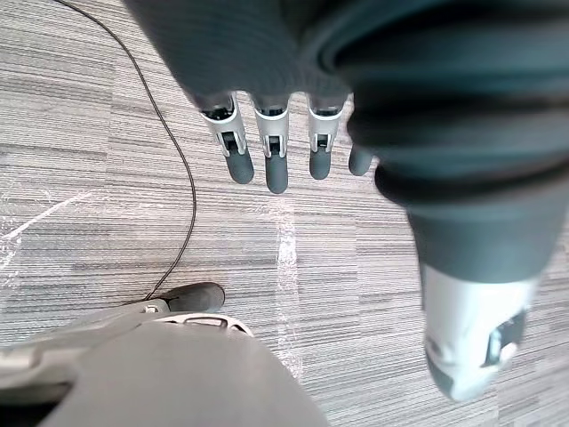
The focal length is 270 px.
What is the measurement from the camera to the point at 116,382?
0.399 ft

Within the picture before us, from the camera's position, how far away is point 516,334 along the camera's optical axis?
0.101 metres

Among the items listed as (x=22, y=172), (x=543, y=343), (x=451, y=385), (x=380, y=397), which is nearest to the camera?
(x=451, y=385)

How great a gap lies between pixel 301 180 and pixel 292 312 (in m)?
0.300

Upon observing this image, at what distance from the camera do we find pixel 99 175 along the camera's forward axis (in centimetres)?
49.2

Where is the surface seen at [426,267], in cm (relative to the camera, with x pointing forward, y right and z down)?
(10.9, 5.5, 1.9)

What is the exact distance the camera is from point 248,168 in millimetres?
172

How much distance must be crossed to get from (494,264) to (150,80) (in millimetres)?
639

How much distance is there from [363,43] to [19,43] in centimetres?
70.7

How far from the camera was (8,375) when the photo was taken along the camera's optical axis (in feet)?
0.397

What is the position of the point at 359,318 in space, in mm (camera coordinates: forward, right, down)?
(644, 162, 232)

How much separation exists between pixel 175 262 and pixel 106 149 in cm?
24.6

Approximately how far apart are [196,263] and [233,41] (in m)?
0.514

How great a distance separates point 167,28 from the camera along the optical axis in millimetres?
62

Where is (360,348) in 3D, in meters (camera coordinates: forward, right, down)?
(0.638, 0.162, 0.302)

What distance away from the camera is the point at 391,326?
675 mm

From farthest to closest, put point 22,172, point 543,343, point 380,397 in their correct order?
1. point 543,343
2. point 380,397
3. point 22,172

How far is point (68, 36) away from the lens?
494 mm

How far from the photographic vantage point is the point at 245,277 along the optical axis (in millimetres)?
560

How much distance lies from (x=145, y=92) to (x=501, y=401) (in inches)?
49.17

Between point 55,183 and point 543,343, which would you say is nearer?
point 55,183

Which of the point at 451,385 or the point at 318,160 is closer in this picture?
the point at 451,385

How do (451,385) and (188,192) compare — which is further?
(188,192)
